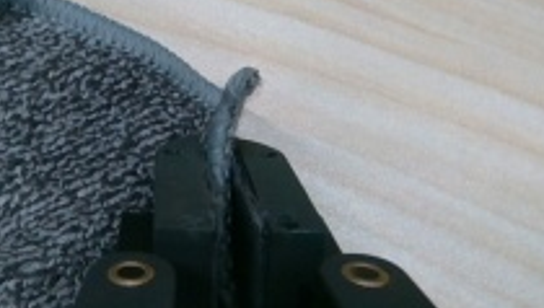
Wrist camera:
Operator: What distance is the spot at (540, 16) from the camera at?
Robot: around 15.4 cm
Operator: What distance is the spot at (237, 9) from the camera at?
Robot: around 14.0 cm
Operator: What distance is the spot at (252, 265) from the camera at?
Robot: around 7.6 cm
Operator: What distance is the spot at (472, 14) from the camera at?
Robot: around 15.1 cm
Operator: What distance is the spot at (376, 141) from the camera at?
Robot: around 13.0 cm
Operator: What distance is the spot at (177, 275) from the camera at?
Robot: around 7.2 cm
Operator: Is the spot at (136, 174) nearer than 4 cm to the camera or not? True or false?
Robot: false
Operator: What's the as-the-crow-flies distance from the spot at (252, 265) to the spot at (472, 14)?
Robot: around 10.3 cm
